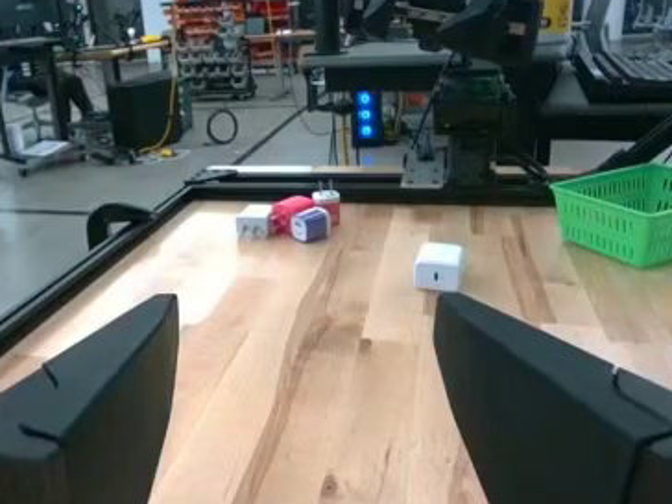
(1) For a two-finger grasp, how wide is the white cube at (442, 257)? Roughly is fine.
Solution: about 38 millimetres
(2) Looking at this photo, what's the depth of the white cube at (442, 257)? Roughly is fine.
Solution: about 522 millimetres
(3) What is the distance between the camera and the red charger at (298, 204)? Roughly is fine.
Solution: about 681 millimetres
